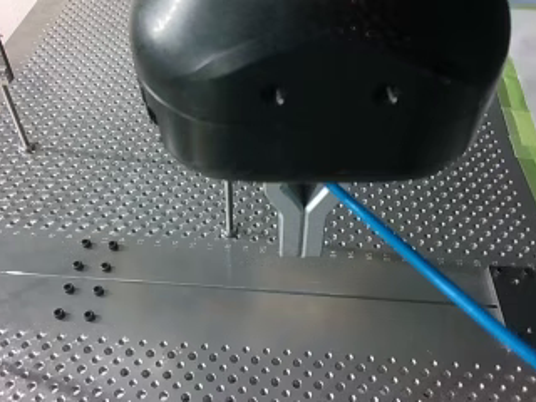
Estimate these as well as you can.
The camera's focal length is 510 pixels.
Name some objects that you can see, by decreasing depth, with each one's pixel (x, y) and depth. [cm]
1. thin metal rod: [25, 144], 66.8 cm
2. thin metal rod: [230, 230], 58.5 cm

